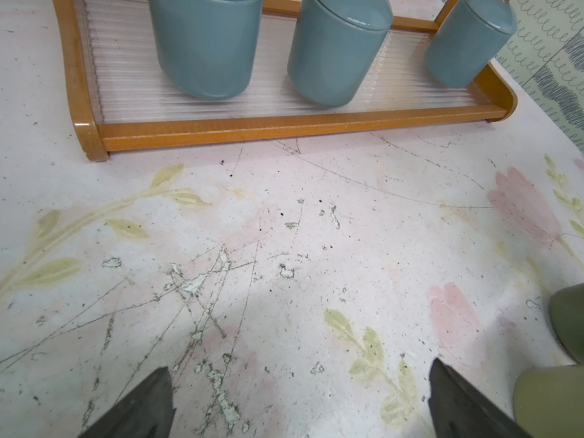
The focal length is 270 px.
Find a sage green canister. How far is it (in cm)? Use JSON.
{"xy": [341, 28], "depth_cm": 20.2}
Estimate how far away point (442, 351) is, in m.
0.211
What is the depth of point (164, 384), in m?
0.090
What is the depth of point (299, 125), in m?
0.231
